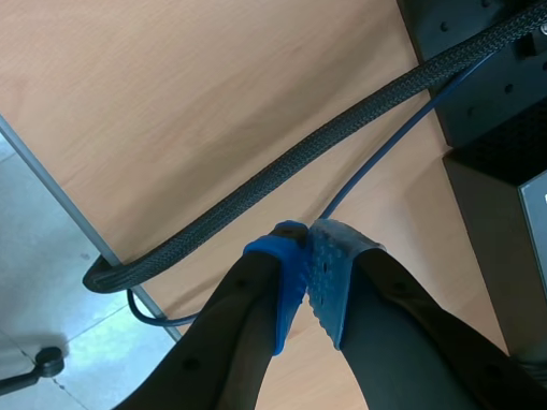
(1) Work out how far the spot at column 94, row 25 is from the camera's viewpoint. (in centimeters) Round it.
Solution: Its depth is about 23 centimeters.
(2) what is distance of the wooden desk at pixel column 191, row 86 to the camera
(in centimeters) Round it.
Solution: About 26 centimeters from the camera.
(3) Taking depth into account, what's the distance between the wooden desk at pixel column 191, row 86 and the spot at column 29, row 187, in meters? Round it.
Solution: That's roughly 0.84 meters.
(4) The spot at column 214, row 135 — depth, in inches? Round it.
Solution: Roughly 11 inches from the viewpoint.
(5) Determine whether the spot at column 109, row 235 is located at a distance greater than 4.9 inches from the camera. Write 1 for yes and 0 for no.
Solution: 1
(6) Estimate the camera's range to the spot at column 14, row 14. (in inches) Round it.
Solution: About 9 inches from the camera.
